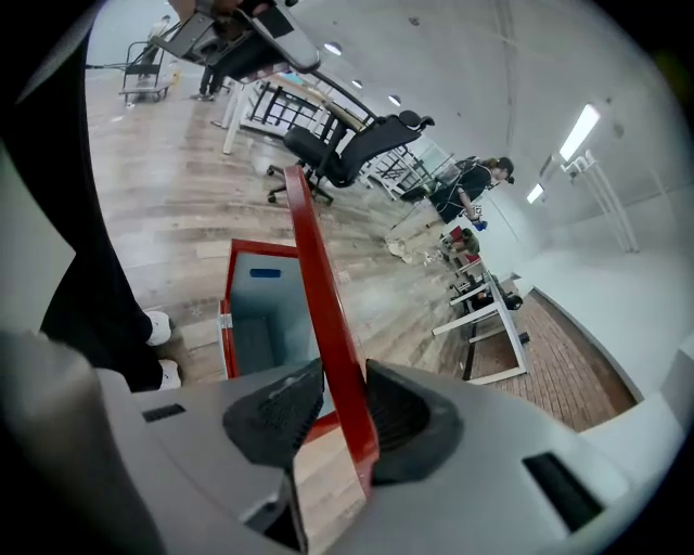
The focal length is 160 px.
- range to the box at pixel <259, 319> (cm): 66
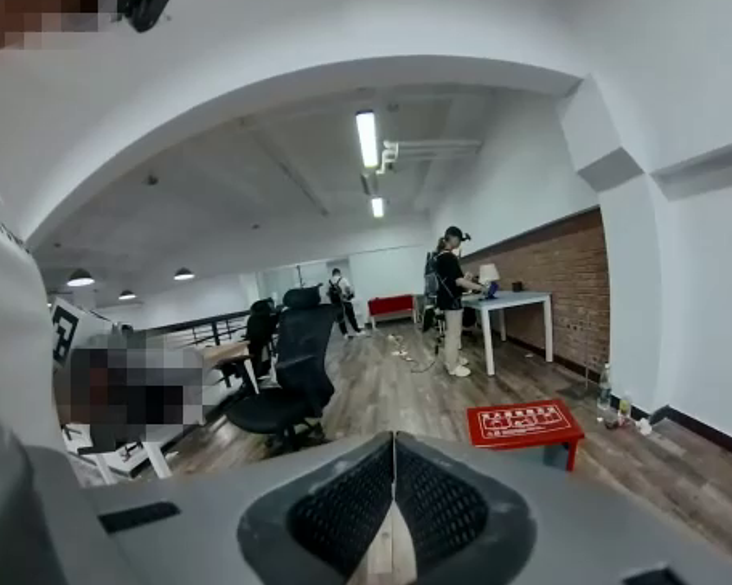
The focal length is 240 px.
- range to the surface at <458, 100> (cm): 241
